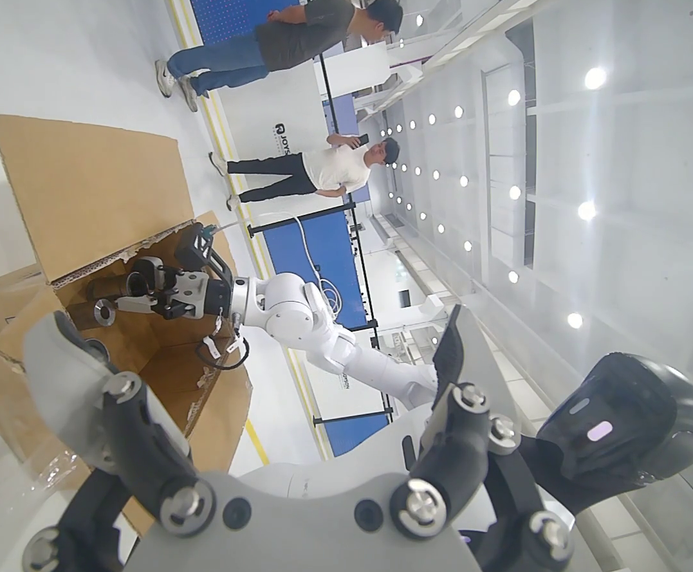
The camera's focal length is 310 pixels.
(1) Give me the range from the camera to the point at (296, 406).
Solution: 143.4 in.
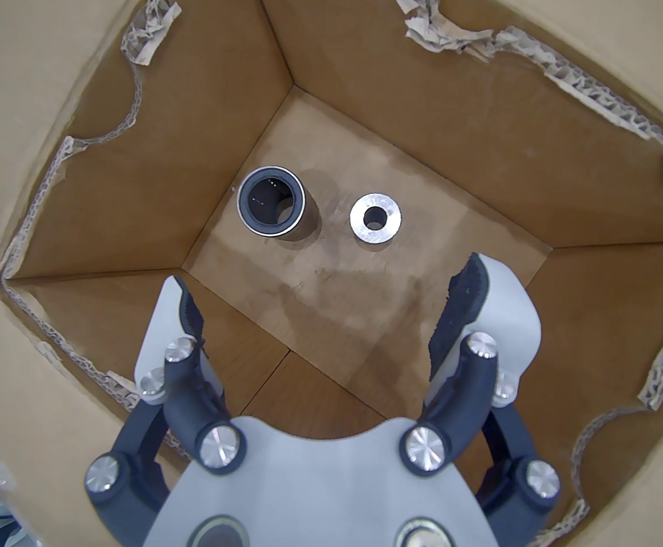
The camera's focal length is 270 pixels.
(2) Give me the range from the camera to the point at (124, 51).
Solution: 4.6 in.
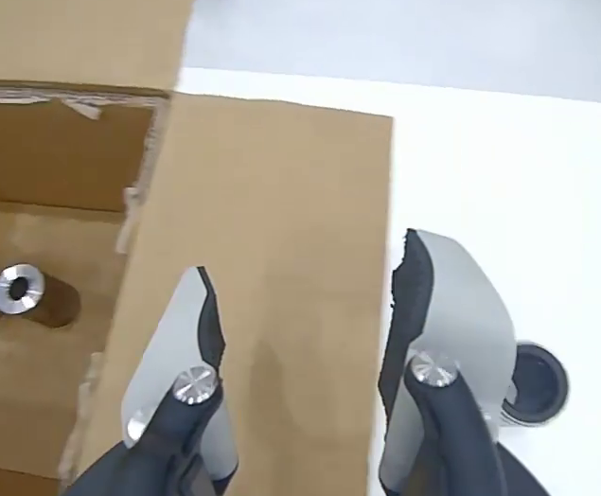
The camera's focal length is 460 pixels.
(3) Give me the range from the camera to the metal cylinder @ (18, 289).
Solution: 13.2 in.
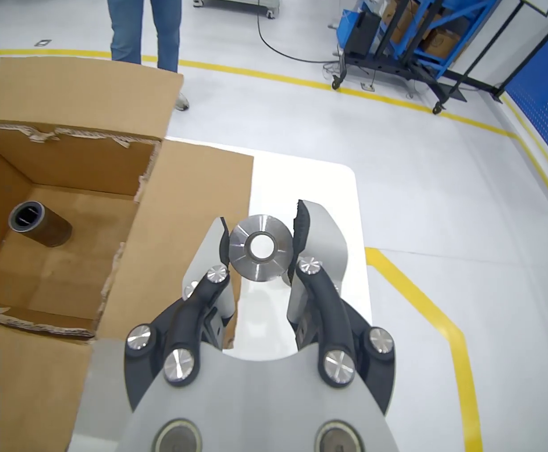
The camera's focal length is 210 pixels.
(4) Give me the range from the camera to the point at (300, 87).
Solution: 66.6 in.
